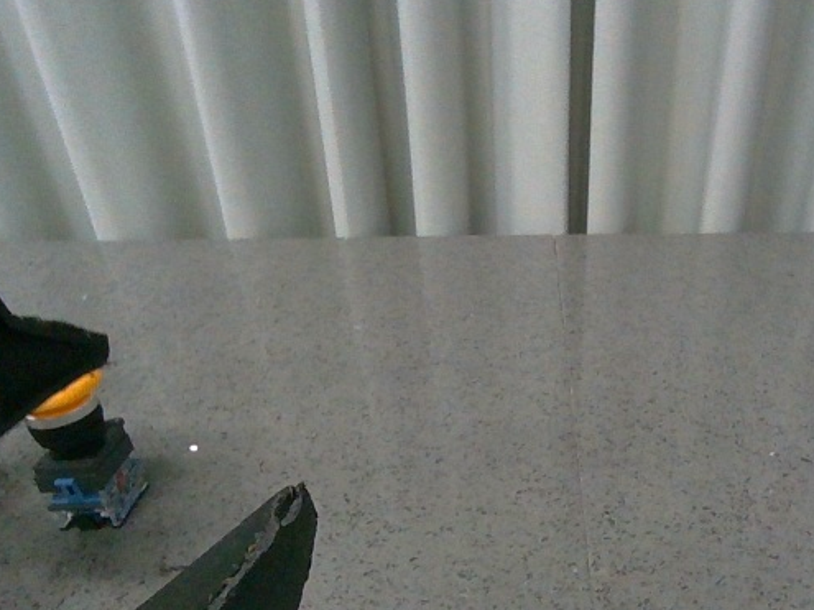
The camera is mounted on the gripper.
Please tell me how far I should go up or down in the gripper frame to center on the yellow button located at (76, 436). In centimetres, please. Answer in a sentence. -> Move the gripper 10.6 cm down.
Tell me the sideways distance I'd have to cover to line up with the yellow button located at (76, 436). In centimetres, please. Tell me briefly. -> Around 19.9 cm left.
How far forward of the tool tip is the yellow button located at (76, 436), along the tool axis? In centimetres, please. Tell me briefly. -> Roughly 15.5 cm ahead of the tips.
